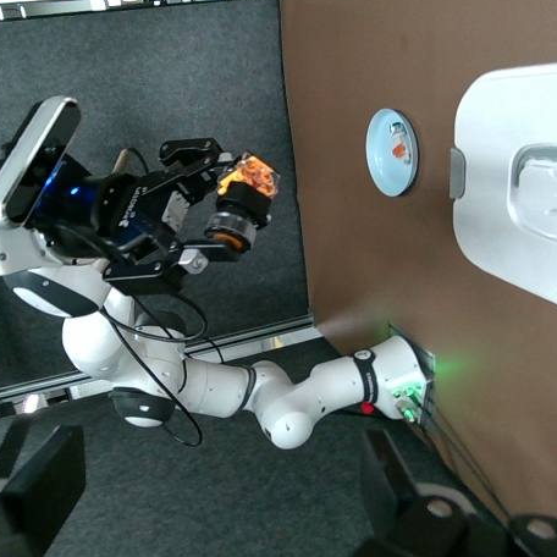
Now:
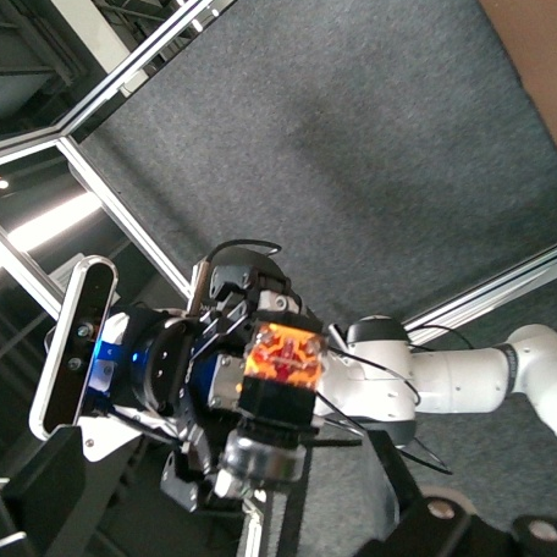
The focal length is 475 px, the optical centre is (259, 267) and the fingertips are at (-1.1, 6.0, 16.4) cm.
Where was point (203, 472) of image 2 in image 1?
[168, 253]
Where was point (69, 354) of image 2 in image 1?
[36, 161]
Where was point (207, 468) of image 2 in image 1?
[173, 248]
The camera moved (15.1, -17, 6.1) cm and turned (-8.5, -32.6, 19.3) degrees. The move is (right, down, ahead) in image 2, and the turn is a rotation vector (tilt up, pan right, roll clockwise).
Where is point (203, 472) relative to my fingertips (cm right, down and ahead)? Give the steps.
Same point in image 1: (168, 253)
Lens distortion: small
Corrected for the turn = (168, 253) rotated by (8.5, 32.6, -19.3) degrees = (432, 163)
Disparity in y = 163 - 472 = -309 px
Pixels from centre = 163 - 267 = -104 px
Depth = (focal length · move down - pixels from centre · move ahead) / disparity = (475 · (-17) - (-104) · 6.1) / (-309) = (-8075 - (-634.4)) / (-309) = -7440.6 / (-309) = 24.1 cm
Right of the camera = (x - centre x) · depth / focal length = (203 - 259) · 24.1 / 475 = -2.8 cm
Down from the camera = (y - centre y) · depth / focal length = (472 - 267) · 24.1 / 475 = 10.4 cm
Offset = (right, down, depth) - fingertips = (-2.8, 10.4, 24.1) - (-1.1, 6.0, 16.4) = (-1.7, 4.4, 7.7) cm
Would closing now pinch that exact spot? no
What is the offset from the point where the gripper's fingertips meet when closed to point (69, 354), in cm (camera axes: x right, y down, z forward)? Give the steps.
Same point in image 1: (36, 161)
Lens distortion: small
Corrected for the turn = (36, 161) rotated by (8.5, 32.6, -19.3) degrees = (282, 131)
Disparity in y = 131 - 354 = -223 px
Pixels from centre = 131 - 267 = -136 px
Depth = (focal length · move down - pixels from centre · move ahead) / disparity = (475 · (-17) - (-136) · 6.1) / (-223) = (-8075 - (-829.6)) / (-223) = -7245.4 / (-223) = 32.5 cm
Right of the camera = (x - centre x) · depth / focal length = (69 - 259) · 32.5 / 475 = -13.0 cm
Down from the camera = (y - centre y) · depth / focal length = (354 - 267) · 32.5 / 475 = 6.0 cm
Offset = (right, down, depth) - fingertips = (-13.0, 6.0, 32.5) - (-1.1, 6.0, 16.4) = (-11.9, 0.0, 16.1) cm
Would closing now pinch that exact spot? no
